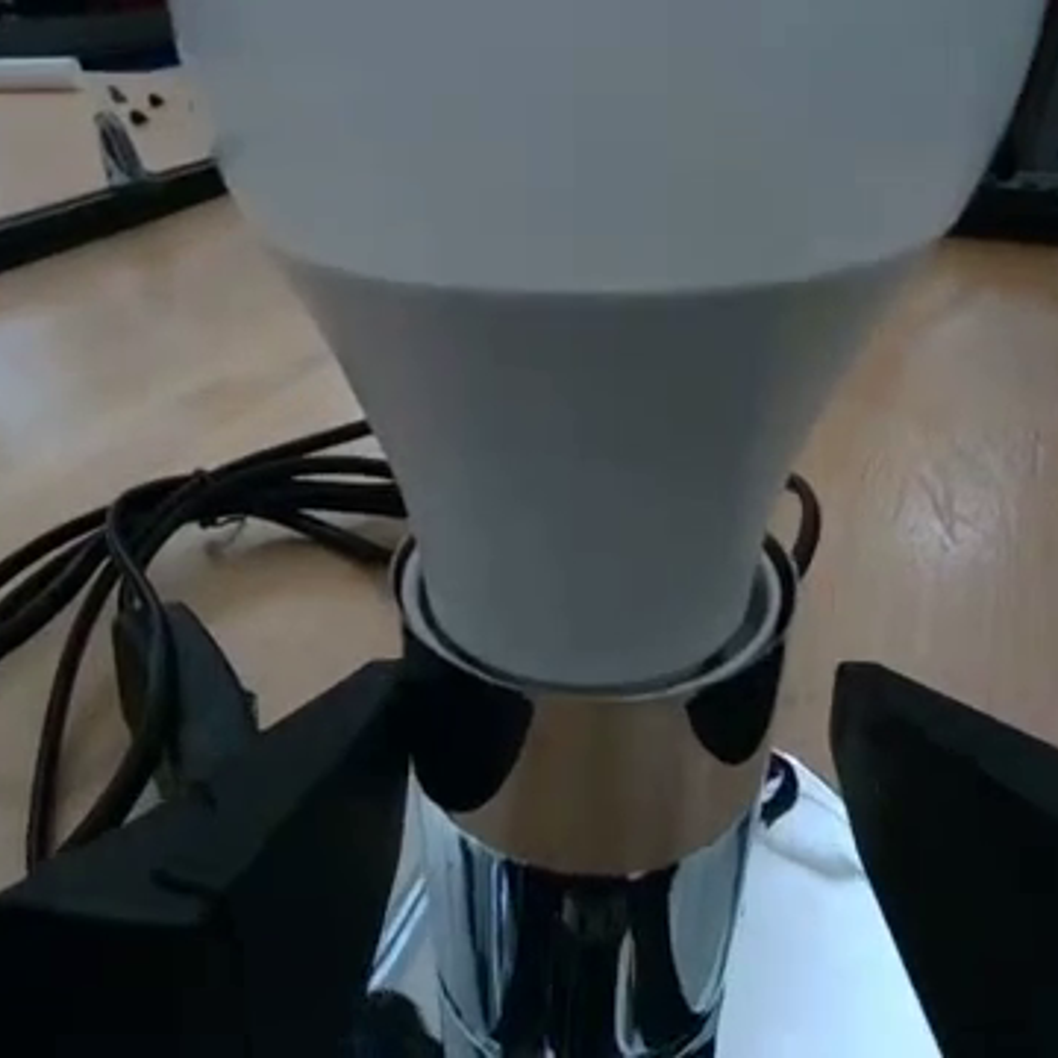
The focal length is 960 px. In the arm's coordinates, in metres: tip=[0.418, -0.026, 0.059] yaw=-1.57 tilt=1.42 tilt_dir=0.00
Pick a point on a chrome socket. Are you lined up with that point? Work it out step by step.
Chrome socket: at (586, 809)
Going straight down, the gripper lands at: (587, 1011)
Error right in the picture: about -0.005 m
Error up in the picture: about -0.021 m, after correcting for the viewing angle (in raw pixels, the point is above the landing spot)
Picture right, in the arm's axes = (cos(yaw), sin(yaw)) = (cos(-1.57), sin(-1.57)) = (0.001, -1.000)
Picture up, in the arm's axes = (-sin(yaw), cos(yaw)) = (1.000, 0.001)
Move = error right * picture right + error up * picture up = -0.005 * (0.001, -1.000) + (-0.021) * (1.000, 0.001) = (-0.021, 0.005) m
Goal = tip + move = (0.418, -0.026) + (-0.021, 0.005) = (0.397, -0.021) m
Length of the move = sqrt((-0.021)^2 + 0.005^2) = 0.022 m
Lined up (within 0.02 m)? 0.022 >= 0.02, so no
